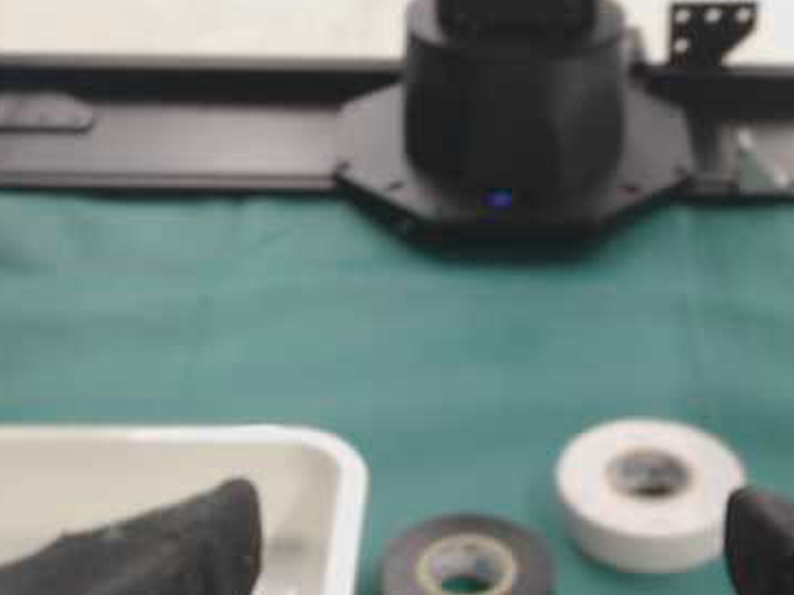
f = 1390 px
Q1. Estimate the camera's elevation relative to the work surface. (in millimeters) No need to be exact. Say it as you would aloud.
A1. Three hundred eighty millimetres.

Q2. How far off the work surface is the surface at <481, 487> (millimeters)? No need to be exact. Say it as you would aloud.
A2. Zero millimetres.

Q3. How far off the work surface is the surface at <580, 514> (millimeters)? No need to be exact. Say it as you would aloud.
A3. Seventeen millimetres.

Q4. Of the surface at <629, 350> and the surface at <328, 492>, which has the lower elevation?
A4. The surface at <629, 350>.

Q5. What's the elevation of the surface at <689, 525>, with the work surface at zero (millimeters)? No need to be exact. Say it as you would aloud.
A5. Nineteen millimetres.

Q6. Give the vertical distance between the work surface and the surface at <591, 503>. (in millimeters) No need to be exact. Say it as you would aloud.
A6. Eighteen millimetres.

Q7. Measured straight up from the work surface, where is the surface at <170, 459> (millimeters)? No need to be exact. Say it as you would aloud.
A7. Thirty-three millimetres.

